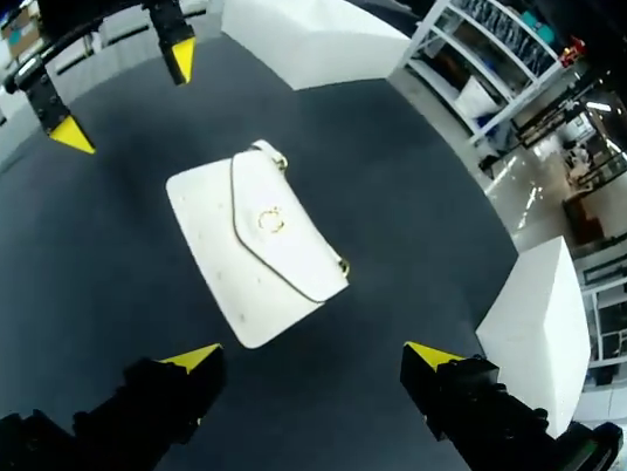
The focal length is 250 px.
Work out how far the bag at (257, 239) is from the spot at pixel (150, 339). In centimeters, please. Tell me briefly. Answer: Roughly 17.5 cm.
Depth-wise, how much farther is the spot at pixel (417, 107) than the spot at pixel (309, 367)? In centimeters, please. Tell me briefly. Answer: 160.4 cm.
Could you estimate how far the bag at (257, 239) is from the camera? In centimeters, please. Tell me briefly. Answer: 23.9 cm, roughly.
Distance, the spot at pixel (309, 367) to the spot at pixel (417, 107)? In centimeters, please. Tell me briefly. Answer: Around 226.9 cm, point to point.
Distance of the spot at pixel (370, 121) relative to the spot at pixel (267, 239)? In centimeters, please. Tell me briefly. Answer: I'd say 35.1 cm.
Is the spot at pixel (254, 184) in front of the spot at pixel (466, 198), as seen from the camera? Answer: Yes
